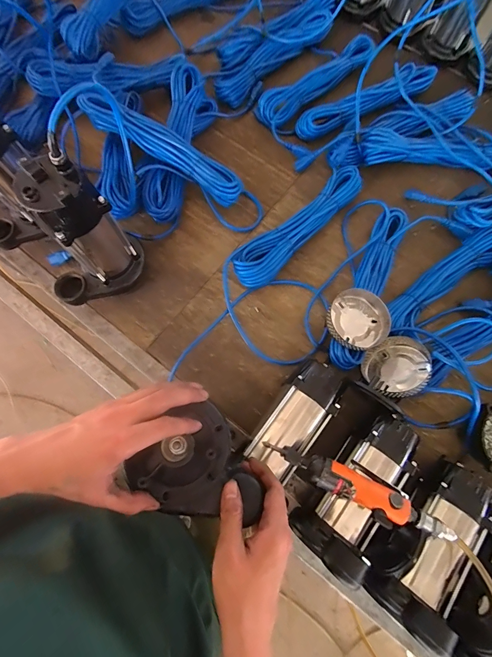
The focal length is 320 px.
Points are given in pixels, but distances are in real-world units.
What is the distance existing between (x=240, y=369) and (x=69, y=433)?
0.347 metres

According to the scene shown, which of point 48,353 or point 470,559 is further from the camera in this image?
point 48,353

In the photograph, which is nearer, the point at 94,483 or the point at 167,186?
the point at 94,483

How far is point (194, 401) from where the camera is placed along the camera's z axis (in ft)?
1.118

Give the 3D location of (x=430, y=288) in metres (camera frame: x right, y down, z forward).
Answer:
(0.355, -0.077, 0.618)

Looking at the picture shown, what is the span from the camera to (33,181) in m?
0.401

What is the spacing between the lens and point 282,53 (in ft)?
2.650

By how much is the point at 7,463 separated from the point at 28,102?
0.844m

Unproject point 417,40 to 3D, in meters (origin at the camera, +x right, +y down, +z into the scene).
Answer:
(0.467, -0.780, 0.872)

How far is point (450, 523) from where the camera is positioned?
0.477m

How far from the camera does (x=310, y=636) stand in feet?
3.907

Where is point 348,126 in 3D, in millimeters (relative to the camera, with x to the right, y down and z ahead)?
(239, -468, 745)

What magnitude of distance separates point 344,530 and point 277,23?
1119 millimetres

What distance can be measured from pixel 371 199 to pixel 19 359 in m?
1.531

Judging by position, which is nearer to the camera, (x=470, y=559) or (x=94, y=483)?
(x=94, y=483)

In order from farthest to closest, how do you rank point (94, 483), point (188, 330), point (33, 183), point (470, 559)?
1. point (188, 330)
2. point (470, 559)
3. point (33, 183)
4. point (94, 483)

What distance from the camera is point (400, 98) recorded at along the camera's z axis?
0.759 metres

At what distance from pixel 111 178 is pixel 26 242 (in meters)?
0.224

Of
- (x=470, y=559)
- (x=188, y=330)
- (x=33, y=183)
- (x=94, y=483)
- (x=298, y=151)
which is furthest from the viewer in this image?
(x=298, y=151)

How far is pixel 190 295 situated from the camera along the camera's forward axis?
0.653m

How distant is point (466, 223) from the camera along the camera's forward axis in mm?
660

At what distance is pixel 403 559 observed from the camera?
17.79 inches

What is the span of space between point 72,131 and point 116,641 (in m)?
0.817
